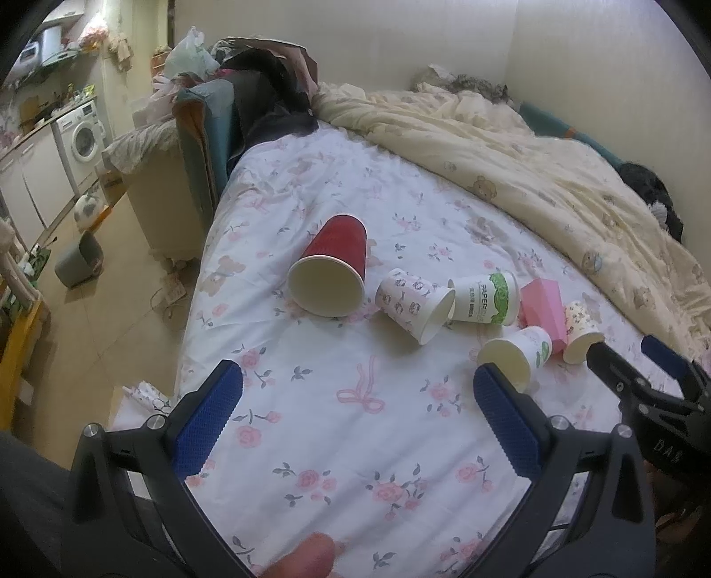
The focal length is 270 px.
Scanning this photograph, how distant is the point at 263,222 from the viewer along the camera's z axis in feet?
1.307

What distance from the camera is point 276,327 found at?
291 mm

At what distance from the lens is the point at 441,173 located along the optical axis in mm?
592

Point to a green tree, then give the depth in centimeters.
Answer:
[503, 298], 29.0 centimeters

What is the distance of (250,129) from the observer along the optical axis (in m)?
0.693

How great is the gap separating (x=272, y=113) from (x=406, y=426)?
103.1 centimetres

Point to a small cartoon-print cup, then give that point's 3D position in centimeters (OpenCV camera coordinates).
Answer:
[579,331], at (29.2, 6.1, 26.8)

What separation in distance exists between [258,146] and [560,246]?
70.3cm

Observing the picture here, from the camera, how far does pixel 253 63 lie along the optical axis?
0.741m

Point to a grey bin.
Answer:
(80, 262)

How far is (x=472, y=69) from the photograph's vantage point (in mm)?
1195

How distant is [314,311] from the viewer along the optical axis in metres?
0.312

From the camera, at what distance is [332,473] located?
191mm

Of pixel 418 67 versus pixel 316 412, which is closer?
pixel 316 412

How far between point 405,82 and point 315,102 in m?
0.756

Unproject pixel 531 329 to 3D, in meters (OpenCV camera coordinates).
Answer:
(0.205, 0.052, 0.272)

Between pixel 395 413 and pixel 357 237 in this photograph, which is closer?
pixel 395 413

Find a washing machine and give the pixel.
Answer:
(82,138)

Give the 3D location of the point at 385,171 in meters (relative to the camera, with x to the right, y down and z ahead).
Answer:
(0.064, -0.255, 0.579)

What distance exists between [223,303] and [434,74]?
164.5 centimetres

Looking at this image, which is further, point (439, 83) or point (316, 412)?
point (439, 83)

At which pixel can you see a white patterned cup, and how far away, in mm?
[413,307], 274 mm

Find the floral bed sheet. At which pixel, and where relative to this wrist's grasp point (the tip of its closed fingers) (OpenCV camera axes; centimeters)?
(347,427), offset (-0.9, 9.5, 9.6)
